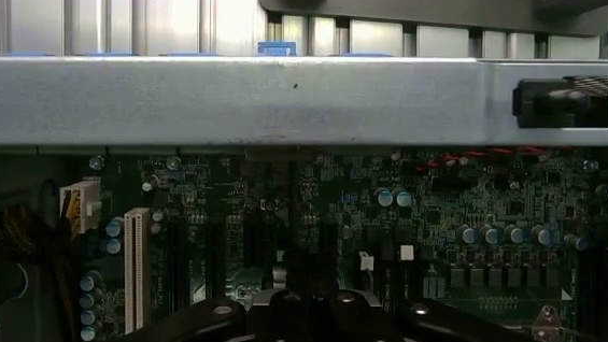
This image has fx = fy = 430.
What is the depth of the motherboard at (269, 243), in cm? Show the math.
True size ≈ 28.4 cm
Edge pixels: (80, 250), (595, 232)
Size in the image = sqrt((595 - 80)^2 + (250 - 232)^2) = 515 px
Depth = focal length * true size / size in the image = 430 * 28.4 / 515 = 23.7 cm
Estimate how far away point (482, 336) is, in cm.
8.8
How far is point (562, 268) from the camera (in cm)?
23.2
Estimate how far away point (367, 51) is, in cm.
24.8
